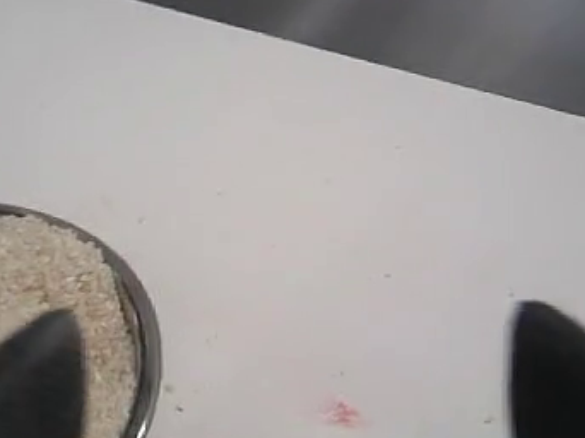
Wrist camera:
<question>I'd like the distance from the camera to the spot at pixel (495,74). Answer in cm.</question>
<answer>81.1 cm</answer>
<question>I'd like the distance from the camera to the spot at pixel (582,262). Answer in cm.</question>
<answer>45.5 cm</answer>
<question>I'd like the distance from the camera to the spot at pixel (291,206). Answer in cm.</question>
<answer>48.3 cm</answer>
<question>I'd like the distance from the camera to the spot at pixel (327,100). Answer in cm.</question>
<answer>57.8 cm</answer>
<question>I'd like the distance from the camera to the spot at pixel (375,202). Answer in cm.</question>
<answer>48.8 cm</answer>
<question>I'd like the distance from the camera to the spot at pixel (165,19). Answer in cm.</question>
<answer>67.5 cm</answer>
